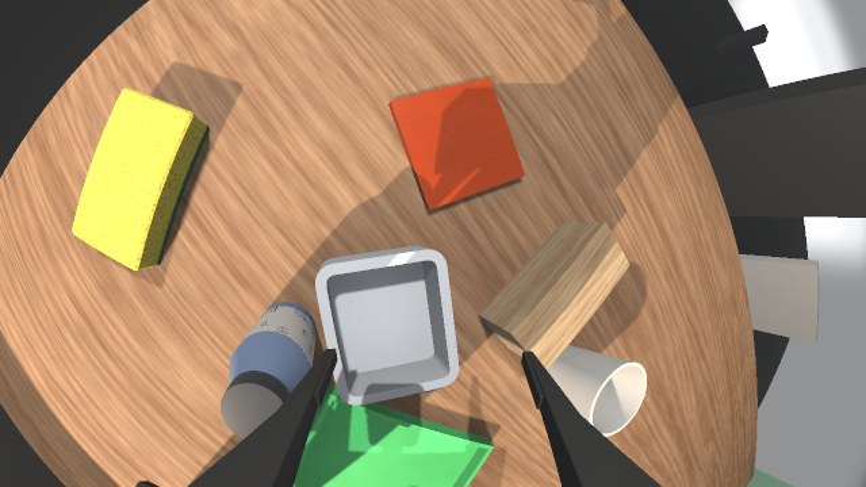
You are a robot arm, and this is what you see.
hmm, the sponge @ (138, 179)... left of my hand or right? For the sponge @ (138, 179), it's left.
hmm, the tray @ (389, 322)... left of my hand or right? For the tray @ (389, 322), it's left.
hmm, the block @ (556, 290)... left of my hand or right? For the block @ (556, 290), it's right.
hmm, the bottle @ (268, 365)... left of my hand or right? For the bottle @ (268, 365), it's left.
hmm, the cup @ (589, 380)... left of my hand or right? For the cup @ (589, 380), it's right.
